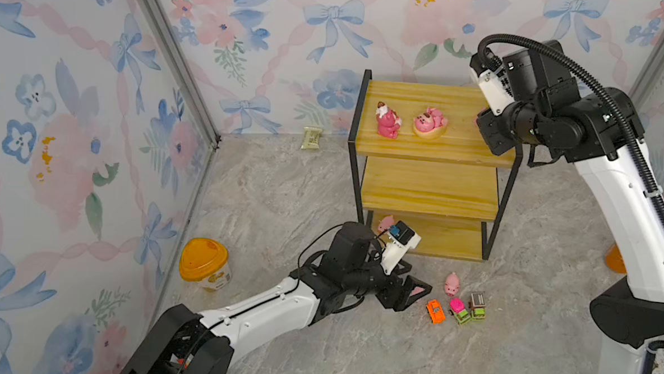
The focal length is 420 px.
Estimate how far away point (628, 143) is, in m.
0.443
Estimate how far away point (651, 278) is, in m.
0.462
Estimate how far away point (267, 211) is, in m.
1.064
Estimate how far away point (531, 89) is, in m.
0.509
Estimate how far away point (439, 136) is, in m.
0.748
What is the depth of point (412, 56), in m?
1.057
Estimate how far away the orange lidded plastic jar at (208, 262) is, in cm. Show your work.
True size ≈ 8.9 cm
Endpoints: (198, 282), (218, 241)
Apparent size = √((218 - 198)² + (282 - 241)²) = 46 px
Distance = focal length × true size / apparent size = 420 × 8.9 / 46 = 81.3 cm
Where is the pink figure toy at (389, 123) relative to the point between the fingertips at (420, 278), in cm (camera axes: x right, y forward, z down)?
-6.1, -11.2, -29.1
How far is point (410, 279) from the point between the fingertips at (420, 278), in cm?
9.3
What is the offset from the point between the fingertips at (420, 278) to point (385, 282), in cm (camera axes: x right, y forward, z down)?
-6.8, -8.2, -1.1
